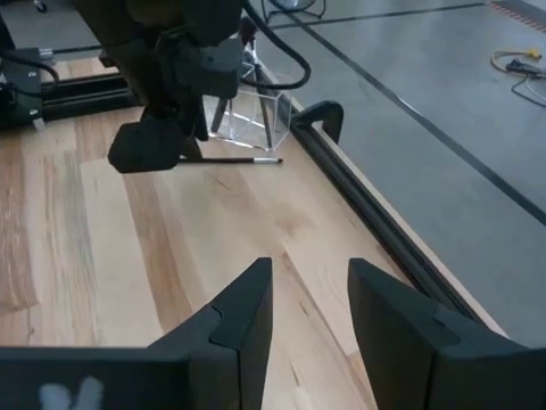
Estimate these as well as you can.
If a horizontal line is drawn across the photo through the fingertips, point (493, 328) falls below it.
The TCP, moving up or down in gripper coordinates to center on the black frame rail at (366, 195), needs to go 8 centimetres down.
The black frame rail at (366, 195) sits 32 centimetres from the gripper's fingertips.
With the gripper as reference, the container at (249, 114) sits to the left.
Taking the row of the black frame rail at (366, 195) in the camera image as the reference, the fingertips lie below it.
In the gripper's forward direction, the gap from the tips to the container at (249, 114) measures 38 centimetres.
